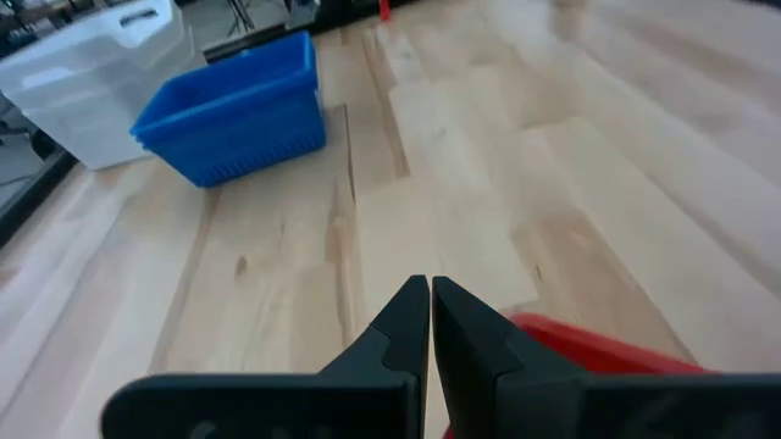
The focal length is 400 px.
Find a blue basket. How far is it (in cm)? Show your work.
Position in the image: (228, 121)
Edge pixels: (145, 148), (318, 87)
Size in the image = √((318 - 145)² + (148 - 87)²) = 183 px
Real size ≈ 14.6 cm
Distance = focal length · real size / size in the image = 400 · 14.6 / 183 = 31.9 cm
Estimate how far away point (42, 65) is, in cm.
37.5
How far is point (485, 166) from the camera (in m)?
0.272
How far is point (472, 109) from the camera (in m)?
0.329
